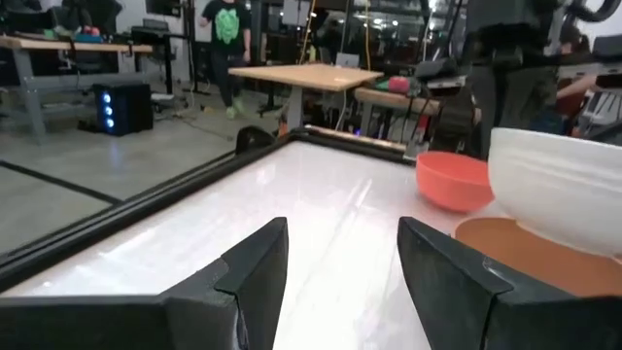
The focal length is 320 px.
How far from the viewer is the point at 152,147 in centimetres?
229.7

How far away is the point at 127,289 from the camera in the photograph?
0.30 meters

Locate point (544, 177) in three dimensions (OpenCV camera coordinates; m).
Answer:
(0.153, 0.000, 0.206)

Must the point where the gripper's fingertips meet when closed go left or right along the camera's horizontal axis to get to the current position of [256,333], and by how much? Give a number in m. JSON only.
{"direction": "left", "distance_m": 0.023}

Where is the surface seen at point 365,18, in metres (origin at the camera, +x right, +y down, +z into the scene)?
(0.583, -1.777, 3.500)

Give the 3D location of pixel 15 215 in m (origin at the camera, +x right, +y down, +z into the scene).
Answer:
(-1.339, 0.168, 1.396)

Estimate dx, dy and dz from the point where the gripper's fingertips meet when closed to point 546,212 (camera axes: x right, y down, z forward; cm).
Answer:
(14.8, 0.4, 10.2)

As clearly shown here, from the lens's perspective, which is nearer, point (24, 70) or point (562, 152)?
point (562, 152)

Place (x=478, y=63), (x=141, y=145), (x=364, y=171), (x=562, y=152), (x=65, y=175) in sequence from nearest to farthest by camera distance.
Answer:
(x=562, y=152)
(x=478, y=63)
(x=364, y=171)
(x=65, y=175)
(x=141, y=145)

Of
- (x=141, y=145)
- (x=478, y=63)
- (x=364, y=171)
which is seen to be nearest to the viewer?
(x=478, y=63)

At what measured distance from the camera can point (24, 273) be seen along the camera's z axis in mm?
274

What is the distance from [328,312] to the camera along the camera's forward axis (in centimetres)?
29.4

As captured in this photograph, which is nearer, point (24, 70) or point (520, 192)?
point (520, 192)

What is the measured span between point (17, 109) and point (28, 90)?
354 mm

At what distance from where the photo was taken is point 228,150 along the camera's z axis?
7.820 ft

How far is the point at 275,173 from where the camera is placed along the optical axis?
1.922 feet

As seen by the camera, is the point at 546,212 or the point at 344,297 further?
the point at 344,297

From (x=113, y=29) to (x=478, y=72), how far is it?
11.007ft

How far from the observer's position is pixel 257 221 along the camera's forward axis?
0.43m

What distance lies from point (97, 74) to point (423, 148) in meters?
2.57

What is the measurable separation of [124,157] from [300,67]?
1.40 meters

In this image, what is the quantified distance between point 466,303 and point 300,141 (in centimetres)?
74.8

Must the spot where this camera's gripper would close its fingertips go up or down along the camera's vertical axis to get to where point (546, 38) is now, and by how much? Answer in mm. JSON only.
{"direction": "up", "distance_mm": 135}

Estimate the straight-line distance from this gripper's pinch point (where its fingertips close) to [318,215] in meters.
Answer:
0.35

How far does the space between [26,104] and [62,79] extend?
0.27m

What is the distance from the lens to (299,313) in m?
0.29

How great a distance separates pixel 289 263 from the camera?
1.154ft
